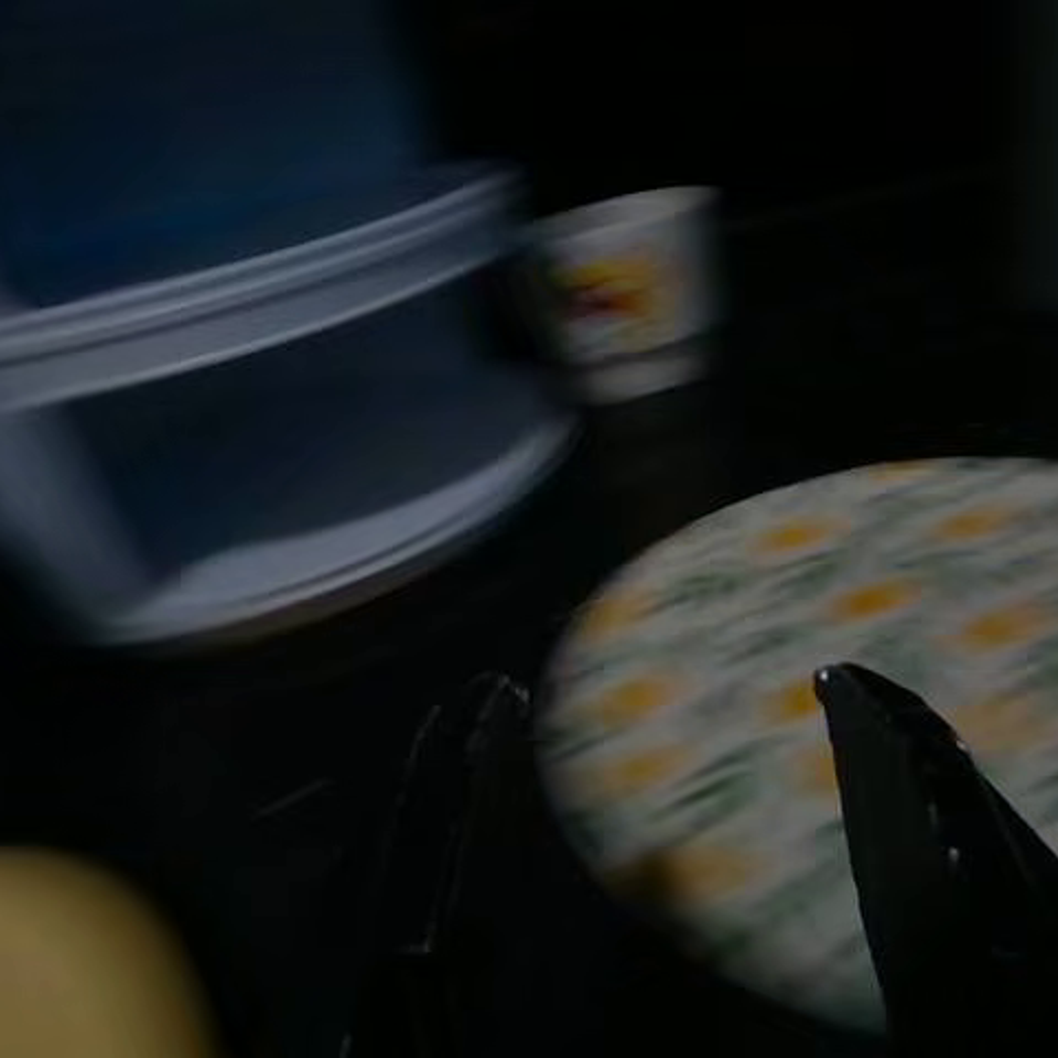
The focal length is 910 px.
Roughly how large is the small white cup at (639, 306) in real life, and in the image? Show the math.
Physical size: about 9.6 cm
Endpoints: (620, 198), (655, 389)
Size in pixels = sqrt((655 - 620)^2 + (389 - 198)^2) = 194 px
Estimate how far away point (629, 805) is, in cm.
20.0
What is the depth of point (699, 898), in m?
0.177
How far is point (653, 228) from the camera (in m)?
0.391
